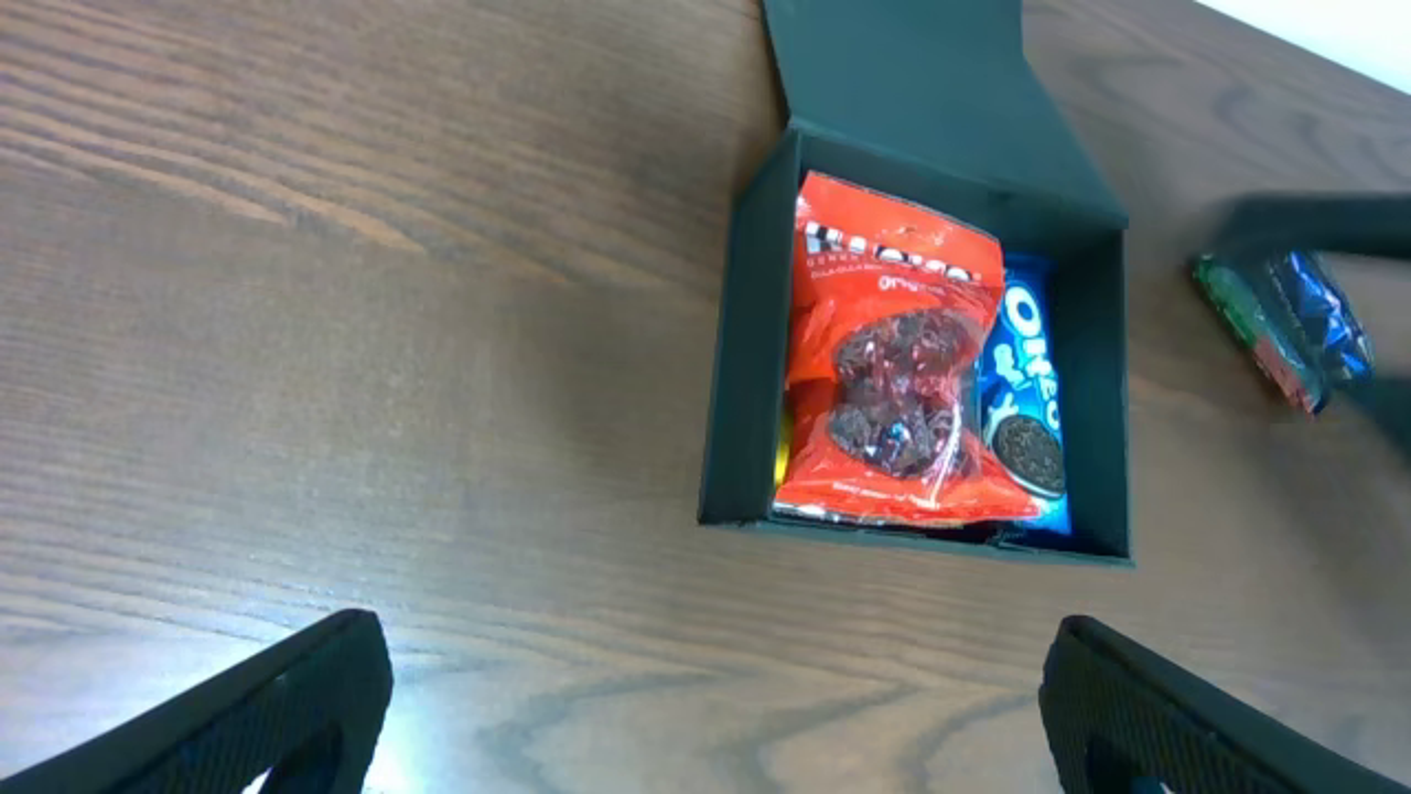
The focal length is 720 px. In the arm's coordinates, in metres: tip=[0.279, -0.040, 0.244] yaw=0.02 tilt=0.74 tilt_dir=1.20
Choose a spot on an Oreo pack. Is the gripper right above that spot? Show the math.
Oreo pack: pixel (1021, 428)
Where the gripper would land: (525, 582)
Gap right in the picture ≈ 0.245 m
Gap up in the picture ≈ 0.078 m
Picture right, in the arm's axes = (cos(yaw), sin(yaw)) = (cos(0.02), sin(0.02)) = (1.000, 0.020)
Picture up, in the arm's axes = (-sin(yaw), cos(yaw)) = (-0.020, 1.000)
Move = gap right * picture right + gap up * picture up = 0.245 * (1.000, 0.020) + 0.078 * (-0.020, 1.000) = (0.243, 0.083) m
New position = tip + move = (0.279, -0.040) + (0.243, 0.083) = (0.522, 0.043) m
Length of the move = sqrt(0.243^2 + 0.083^2) = 0.257 m
Lined up (within 0.02 m)? 0.257 >= 0.02, so no
